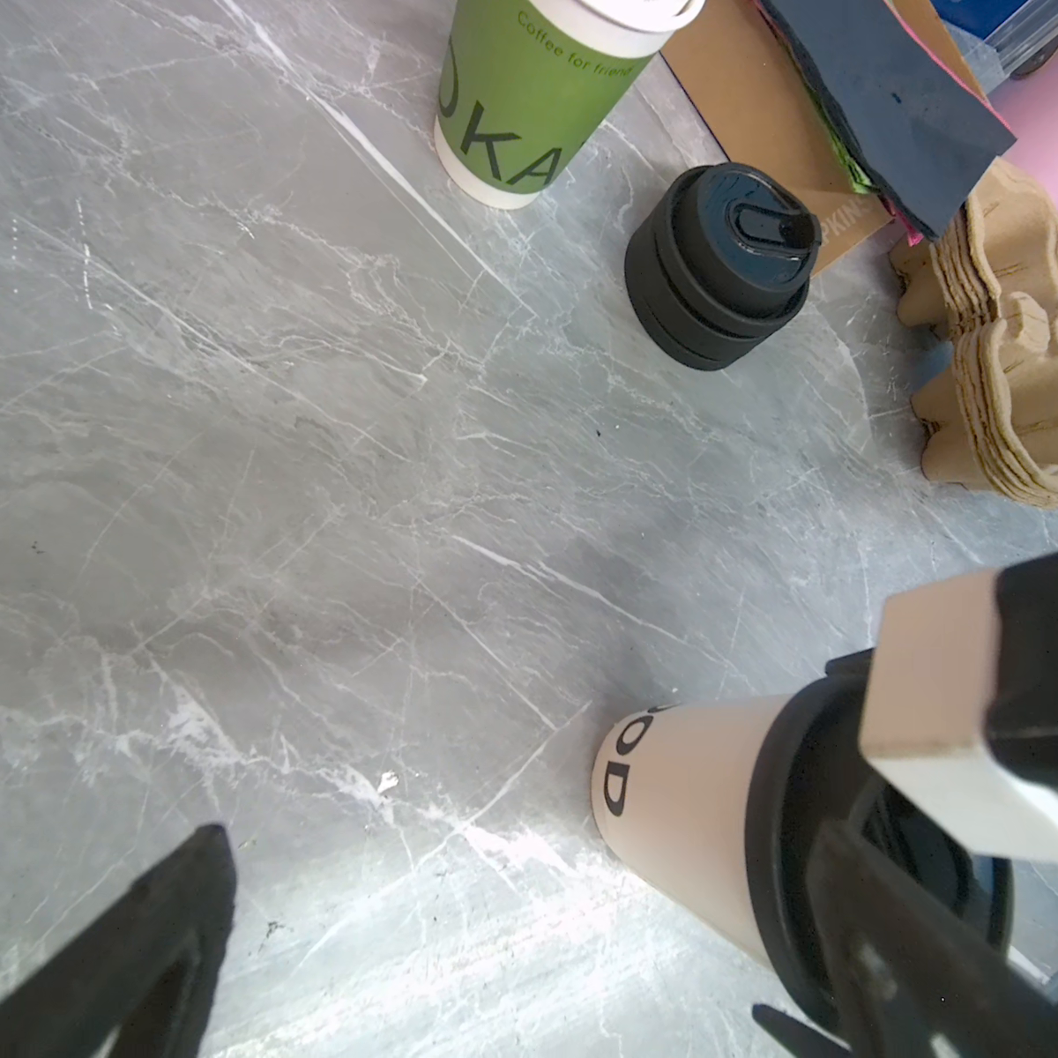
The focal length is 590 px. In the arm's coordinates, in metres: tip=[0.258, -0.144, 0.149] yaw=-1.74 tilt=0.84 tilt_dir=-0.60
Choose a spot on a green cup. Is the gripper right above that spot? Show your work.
Green cup: pixel (543, 60)
Spot straight below the gripper: (358, 770)
Gap right in the image ≈ 0.035 m
Gap up in the image ≈ 0.233 m
Image right, in the arm's axes = (cos(yaw), sin(yaw)) = (cos(-1.74), sin(-1.74)) = (-0.168, -0.986)
Image up, in the arm's axes = (-sin(yaw), cos(yaw)) = (0.986, -0.168)
Move = gap right · image right + gap up · image up = 0.035 · (-0.168, -0.986) + 0.233 · (0.986, -0.168) = (0.224, -0.074) m
Goal = tip + move = (0.258, -0.144) + (0.224, -0.074) = (0.482, -0.218) m
Distance to move = √(0.224² + (-0.074)²) = 0.236 m
Lined up (within 0.02 m)? 0.236 ≥ 0.02, so no
